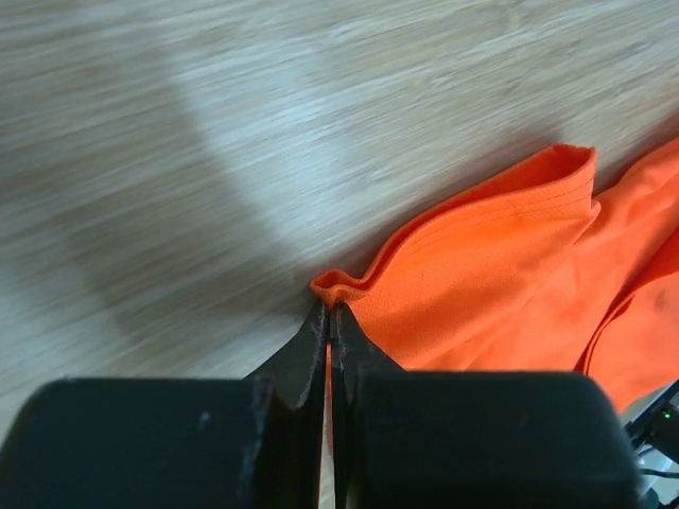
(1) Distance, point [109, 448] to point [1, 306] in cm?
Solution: 9.1
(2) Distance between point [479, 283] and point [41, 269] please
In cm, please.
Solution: 16.4
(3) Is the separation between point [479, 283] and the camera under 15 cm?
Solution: No.
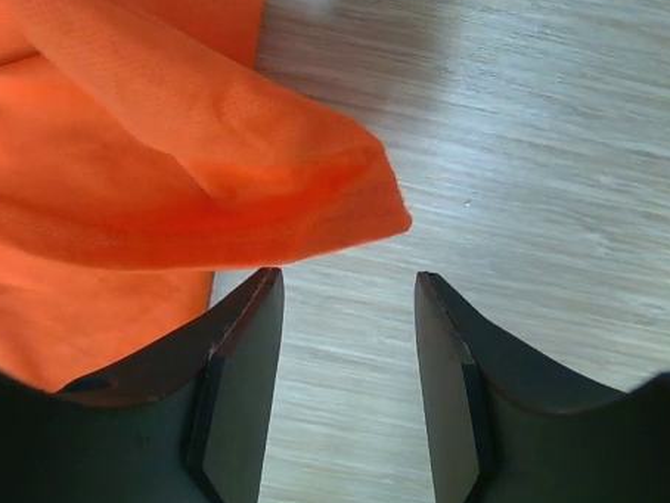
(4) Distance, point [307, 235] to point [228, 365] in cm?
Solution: 9.1
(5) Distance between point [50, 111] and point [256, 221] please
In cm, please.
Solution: 8.2
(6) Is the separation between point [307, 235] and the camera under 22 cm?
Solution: Yes.
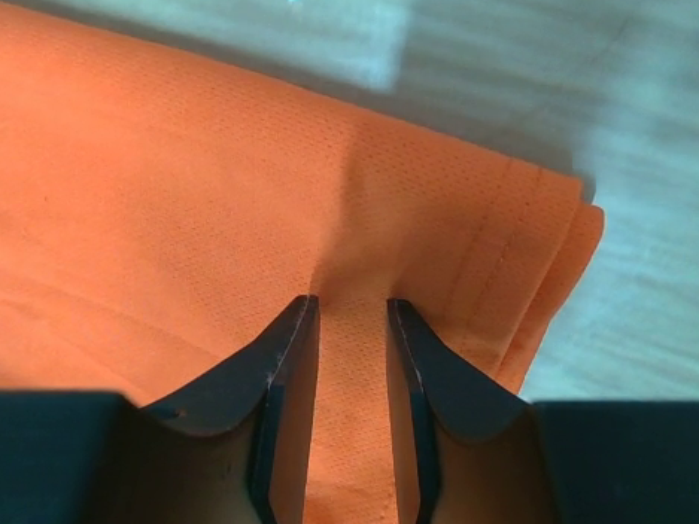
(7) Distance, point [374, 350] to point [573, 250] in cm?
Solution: 5.5
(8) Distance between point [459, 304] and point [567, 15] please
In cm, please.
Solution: 6.7
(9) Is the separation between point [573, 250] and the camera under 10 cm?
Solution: No.
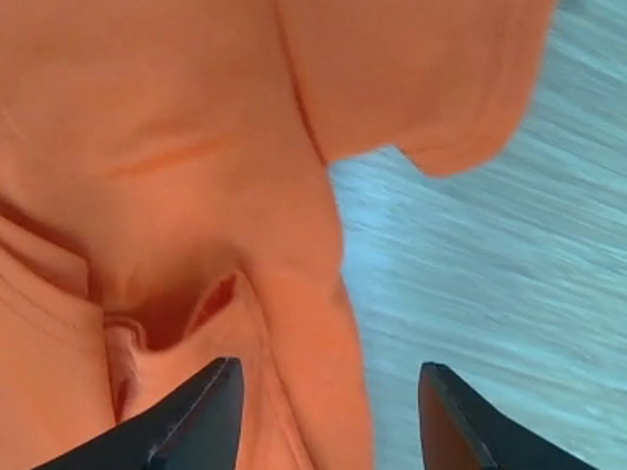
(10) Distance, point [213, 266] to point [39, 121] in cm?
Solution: 7.1
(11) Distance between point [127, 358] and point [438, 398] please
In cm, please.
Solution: 14.5
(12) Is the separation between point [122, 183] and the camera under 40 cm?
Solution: Yes.
